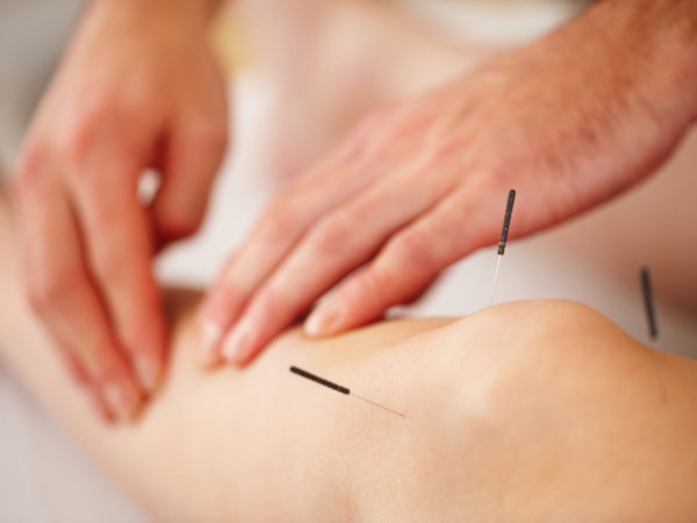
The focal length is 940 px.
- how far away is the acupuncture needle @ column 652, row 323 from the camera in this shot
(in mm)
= 276
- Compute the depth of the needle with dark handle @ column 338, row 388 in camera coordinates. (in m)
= 0.293
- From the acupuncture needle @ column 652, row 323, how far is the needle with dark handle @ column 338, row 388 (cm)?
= 9.7
